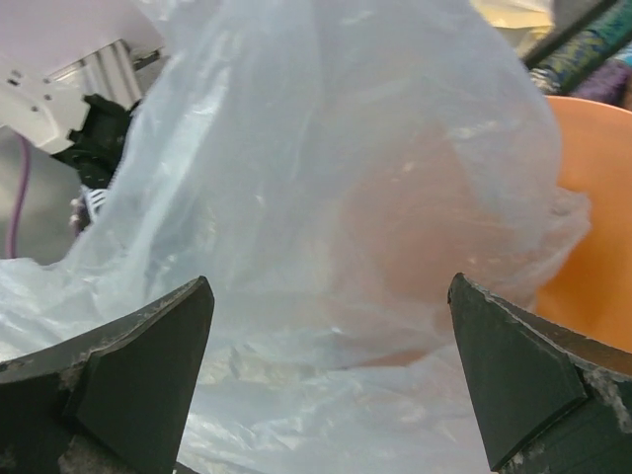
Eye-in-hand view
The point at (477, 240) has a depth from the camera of 26.3 cm.
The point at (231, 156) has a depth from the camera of 16.2 cm.
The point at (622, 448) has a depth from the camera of 6.0 cm.
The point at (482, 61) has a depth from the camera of 17.9 cm.
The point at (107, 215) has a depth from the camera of 18.2 cm.
